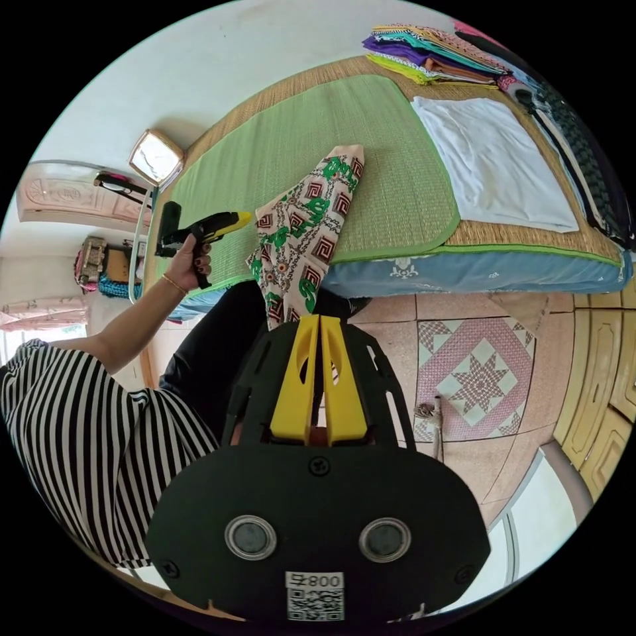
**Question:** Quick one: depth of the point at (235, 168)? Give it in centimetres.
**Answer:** 41.7 centimetres

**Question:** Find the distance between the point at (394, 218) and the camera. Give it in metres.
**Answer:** 0.251 metres

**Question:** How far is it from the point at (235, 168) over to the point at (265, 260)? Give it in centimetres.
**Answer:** 42.1 centimetres

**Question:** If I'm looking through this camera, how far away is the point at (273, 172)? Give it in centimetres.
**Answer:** 35.6 centimetres

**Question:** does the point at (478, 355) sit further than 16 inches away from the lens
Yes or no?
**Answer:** Yes

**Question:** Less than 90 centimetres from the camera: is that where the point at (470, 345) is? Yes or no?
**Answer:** Yes

